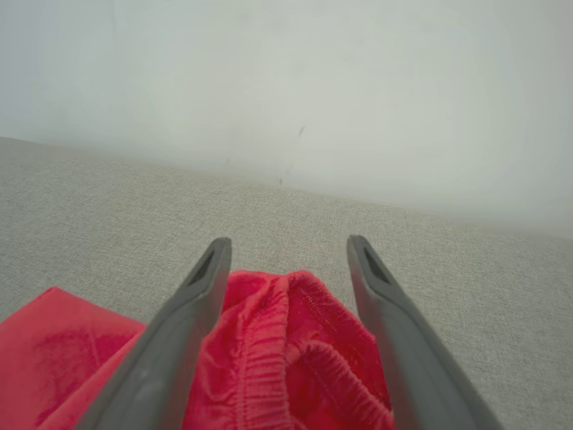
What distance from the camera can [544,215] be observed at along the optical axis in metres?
0.411

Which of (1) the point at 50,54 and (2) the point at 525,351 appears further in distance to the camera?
(1) the point at 50,54

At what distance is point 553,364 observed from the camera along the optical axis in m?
0.160

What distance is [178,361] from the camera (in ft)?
0.215

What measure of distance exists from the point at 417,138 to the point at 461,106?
63 millimetres

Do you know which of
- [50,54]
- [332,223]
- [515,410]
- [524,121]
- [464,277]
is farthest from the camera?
[50,54]

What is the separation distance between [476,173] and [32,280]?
0.511 metres

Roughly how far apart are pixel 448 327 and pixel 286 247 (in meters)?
0.133

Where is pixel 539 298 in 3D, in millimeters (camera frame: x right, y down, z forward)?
(187, 61, 199)

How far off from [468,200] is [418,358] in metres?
0.451

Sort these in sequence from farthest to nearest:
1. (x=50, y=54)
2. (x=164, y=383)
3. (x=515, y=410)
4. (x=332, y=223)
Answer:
(x=50, y=54), (x=332, y=223), (x=515, y=410), (x=164, y=383)

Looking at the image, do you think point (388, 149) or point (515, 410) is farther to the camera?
point (388, 149)

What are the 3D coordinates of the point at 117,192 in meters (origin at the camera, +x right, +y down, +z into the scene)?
(-0.179, -0.024, 0.321)

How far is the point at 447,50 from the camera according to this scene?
1.116 feet

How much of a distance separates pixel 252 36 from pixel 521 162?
393mm

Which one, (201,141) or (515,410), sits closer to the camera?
(515,410)

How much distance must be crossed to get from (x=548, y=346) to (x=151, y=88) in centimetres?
56.2

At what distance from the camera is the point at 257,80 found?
0.424m

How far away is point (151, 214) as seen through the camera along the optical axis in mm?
286

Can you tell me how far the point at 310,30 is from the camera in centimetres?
37.1

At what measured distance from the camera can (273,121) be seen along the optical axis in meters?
0.452

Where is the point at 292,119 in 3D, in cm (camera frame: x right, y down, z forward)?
(1.0, -13.9, 44.3)

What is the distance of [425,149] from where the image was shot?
1.346 ft
